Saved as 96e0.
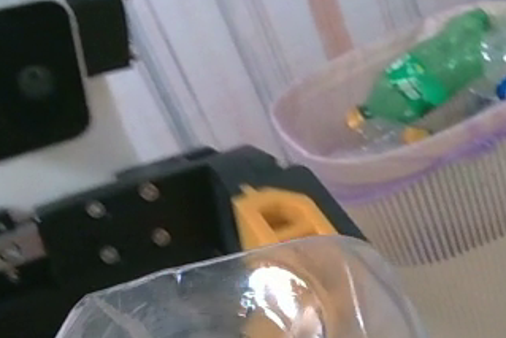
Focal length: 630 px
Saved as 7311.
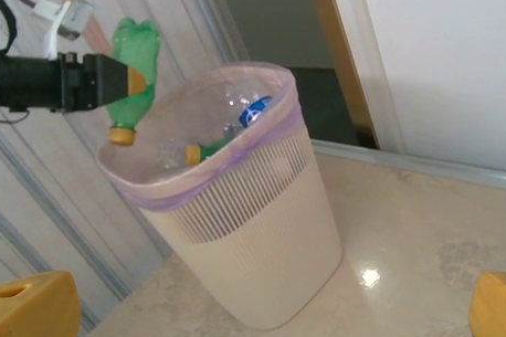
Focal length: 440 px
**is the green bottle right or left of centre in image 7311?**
left

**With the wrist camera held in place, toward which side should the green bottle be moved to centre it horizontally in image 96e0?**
left

